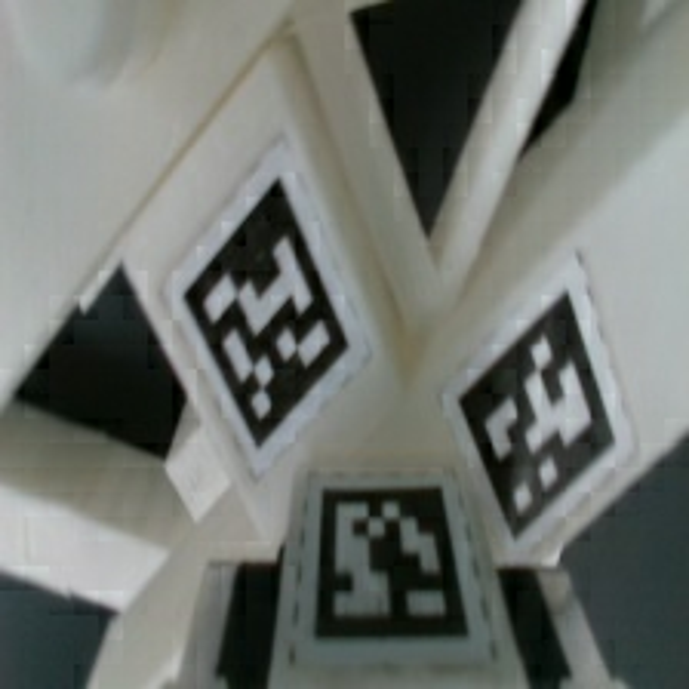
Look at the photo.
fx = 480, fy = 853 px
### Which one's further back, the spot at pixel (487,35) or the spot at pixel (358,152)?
The spot at pixel (487,35).

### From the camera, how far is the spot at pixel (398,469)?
77 mm.

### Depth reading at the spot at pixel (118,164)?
76 mm.

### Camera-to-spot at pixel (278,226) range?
78 mm.

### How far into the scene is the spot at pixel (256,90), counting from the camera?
72 mm.

